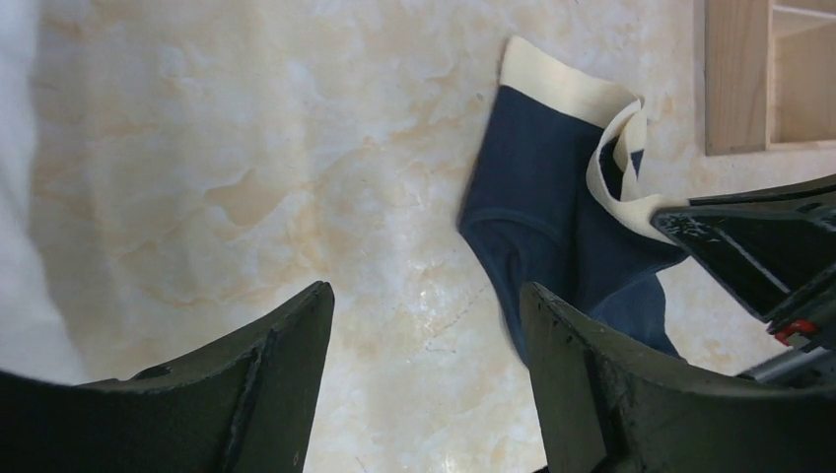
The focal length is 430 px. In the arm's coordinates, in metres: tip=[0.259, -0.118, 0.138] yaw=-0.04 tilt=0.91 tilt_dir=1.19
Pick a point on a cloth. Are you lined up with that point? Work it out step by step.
Cloth: pixel (555, 229)
Where the gripper would land if it went straight down: (343, 262)
Error right in the picture ≈ 0.159 m
Error up in the picture ≈ 0.020 m
Picture right, in the arm's axes = (cos(yaw), sin(yaw)) = (cos(-0.04), sin(-0.04)) = (0.999, -0.040)
Picture up, in the arm's axes = (-sin(yaw), cos(yaw)) = (0.040, 0.999)
Move = error right × picture right + error up × picture up = 0.159 × (0.999, -0.040) + 0.020 × (0.040, 0.999) = (0.160, 0.014) m
New position = tip + move = (0.259, -0.118) + (0.160, 0.014) = (0.419, -0.104) m
Length of the move = √(0.160² + 0.014²) = 0.161 m
Lined up (within 0.02 m)? 0.161 ≥ 0.02, so no
